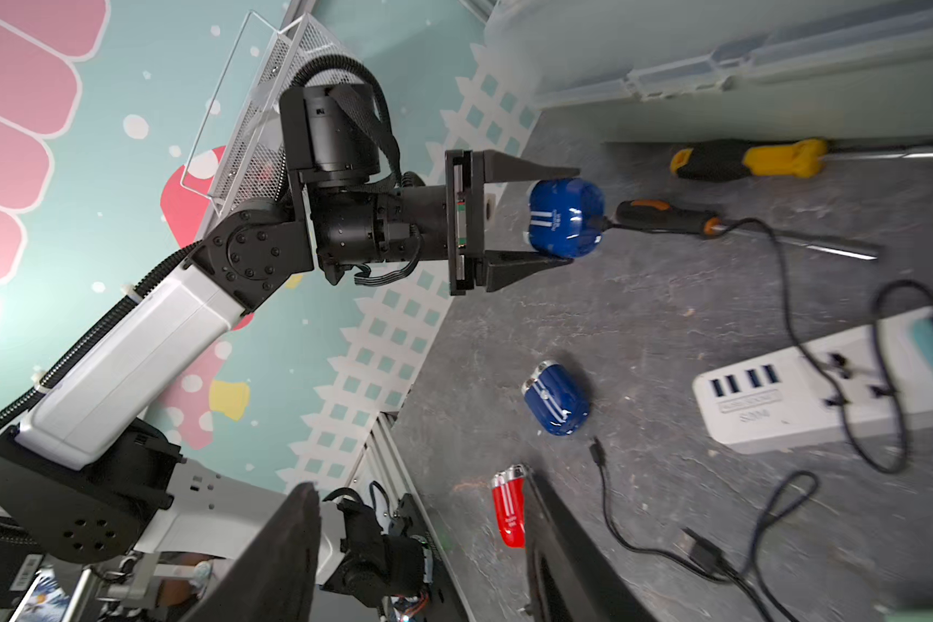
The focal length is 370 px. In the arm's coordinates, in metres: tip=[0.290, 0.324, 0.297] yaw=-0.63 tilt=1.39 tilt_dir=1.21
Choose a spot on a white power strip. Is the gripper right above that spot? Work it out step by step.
White power strip: at (761, 398)
Going straight down, the gripper lands at: (827, 618)
Gap right in the image ≈ 0.040 m (as if seen from straight overhead; perspective puts the point's pixel left of the landing spot)
Gap up in the image ≈ 0.102 m
Image right, in the arm's axes = (cos(yaw), sin(yaw)) = (cos(-0.63), sin(-0.63)) = (0.808, -0.589)
Image up, in the arm's axes = (-sin(yaw), cos(yaw)) = (0.589, 0.808)
Move = gap right * image right + gap up * image up = 0.040 * (0.808, -0.589) + 0.102 * (0.589, 0.808) = (0.092, 0.059) m
New position = tip + move = (0.290, 0.324) + (0.092, 0.059) = (0.382, 0.383) m
Distance to move = sqrt(0.092^2 + 0.059^2) = 0.109 m
Lined up (within 0.02 m)? 0.109 >= 0.02, so no
